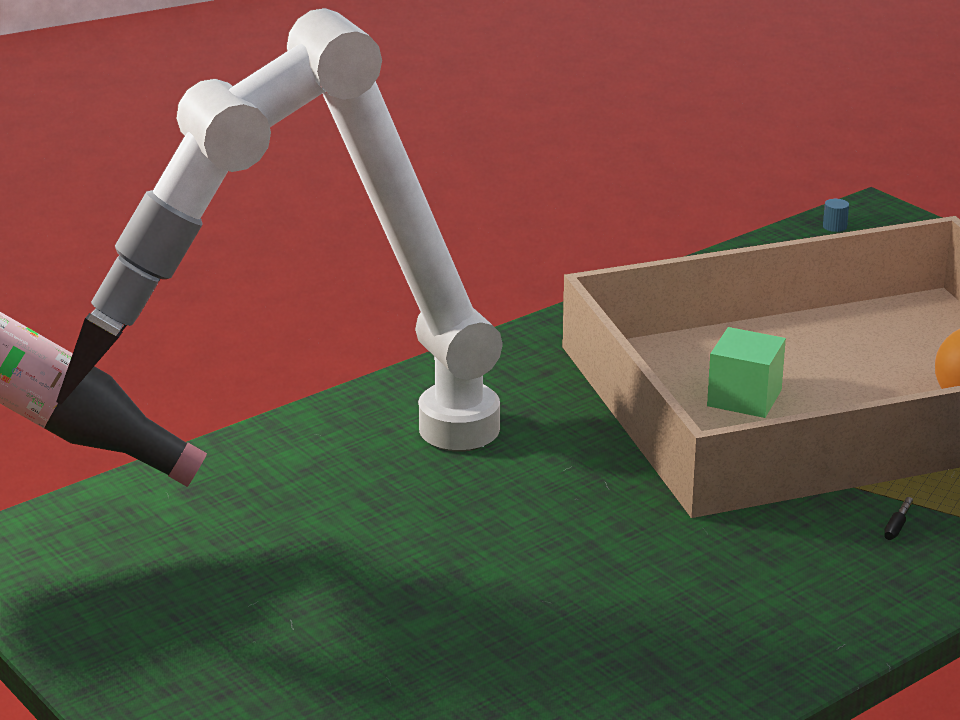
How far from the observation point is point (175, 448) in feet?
5.10

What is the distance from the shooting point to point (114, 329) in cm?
148.9

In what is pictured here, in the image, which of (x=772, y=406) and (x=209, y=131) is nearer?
(x=209, y=131)

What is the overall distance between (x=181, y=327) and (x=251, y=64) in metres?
1.17

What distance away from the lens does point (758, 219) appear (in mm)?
3599

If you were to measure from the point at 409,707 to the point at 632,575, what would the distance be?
231mm

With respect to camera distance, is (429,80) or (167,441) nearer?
(167,441)

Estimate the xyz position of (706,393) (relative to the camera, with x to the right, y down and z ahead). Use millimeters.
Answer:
(200, 30, 1803)

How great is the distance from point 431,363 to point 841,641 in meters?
0.52

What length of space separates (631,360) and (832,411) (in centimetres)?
17.9

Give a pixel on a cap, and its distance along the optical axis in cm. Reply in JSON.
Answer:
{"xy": [836, 215], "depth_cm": 209.1}

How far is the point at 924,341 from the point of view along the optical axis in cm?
188.6

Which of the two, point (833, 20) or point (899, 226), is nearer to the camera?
point (899, 226)

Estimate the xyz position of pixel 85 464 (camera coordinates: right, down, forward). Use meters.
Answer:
(-0.560, 0.148, 2.891)

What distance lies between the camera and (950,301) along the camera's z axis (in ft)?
6.42

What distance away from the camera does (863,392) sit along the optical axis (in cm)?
180.4

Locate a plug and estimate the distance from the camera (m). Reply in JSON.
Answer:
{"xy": [897, 520], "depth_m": 1.612}

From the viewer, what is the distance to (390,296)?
334.2cm

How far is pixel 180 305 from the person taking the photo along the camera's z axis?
3.32 metres
